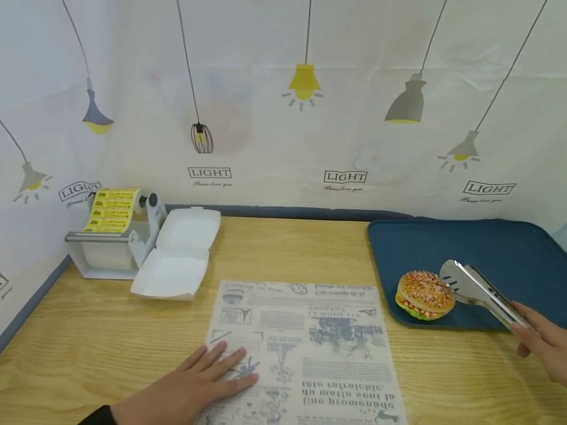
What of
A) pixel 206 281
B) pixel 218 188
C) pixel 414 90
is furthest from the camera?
pixel 218 188

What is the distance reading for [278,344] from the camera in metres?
0.480

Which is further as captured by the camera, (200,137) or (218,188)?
(218,188)

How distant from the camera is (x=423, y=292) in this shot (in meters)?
0.482

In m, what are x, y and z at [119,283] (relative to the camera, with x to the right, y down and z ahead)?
(-0.323, 0.155, 0.571)

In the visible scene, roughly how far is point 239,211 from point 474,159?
50.3cm

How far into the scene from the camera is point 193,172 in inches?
25.06

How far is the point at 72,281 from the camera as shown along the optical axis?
58.0 centimetres

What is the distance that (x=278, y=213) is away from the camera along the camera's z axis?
28.15 inches

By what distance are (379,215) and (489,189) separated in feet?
0.735

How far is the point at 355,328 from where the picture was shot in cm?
50.1

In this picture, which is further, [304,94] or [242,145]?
[242,145]

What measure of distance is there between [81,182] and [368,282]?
24.31 inches

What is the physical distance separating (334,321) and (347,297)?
0.190ft

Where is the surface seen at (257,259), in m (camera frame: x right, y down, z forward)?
(-0.053, 0.108, 0.607)

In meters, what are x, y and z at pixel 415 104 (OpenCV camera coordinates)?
(0.231, -0.210, 0.526)

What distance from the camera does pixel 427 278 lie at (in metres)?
0.508

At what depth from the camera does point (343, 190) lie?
670mm

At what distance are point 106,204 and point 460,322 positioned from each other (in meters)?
0.687

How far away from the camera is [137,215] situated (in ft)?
1.899

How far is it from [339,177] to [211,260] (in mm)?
332

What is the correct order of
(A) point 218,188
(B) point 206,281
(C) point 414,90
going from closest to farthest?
(C) point 414,90, (B) point 206,281, (A) point 218,188
